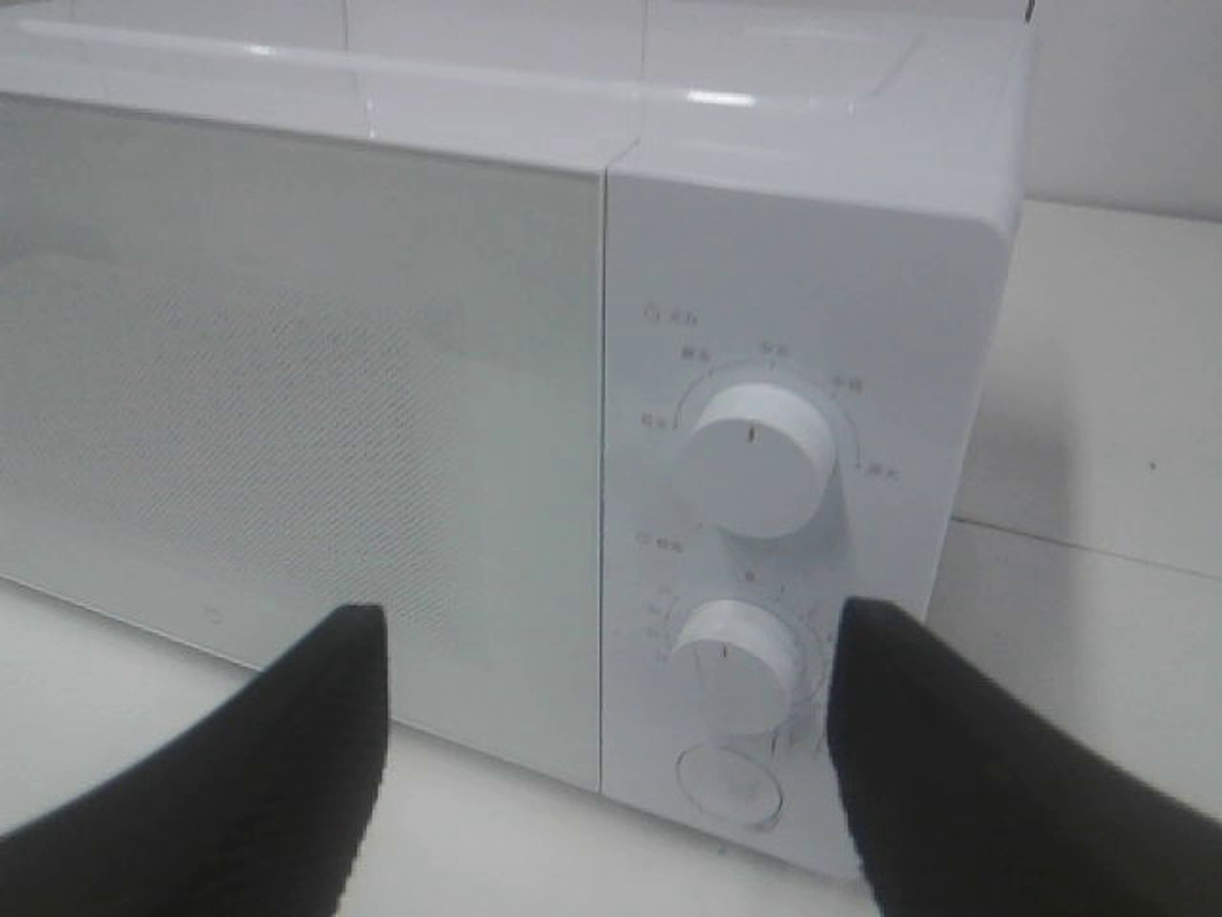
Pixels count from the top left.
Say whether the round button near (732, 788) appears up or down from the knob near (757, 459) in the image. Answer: Down
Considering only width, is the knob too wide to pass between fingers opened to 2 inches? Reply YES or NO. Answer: NO
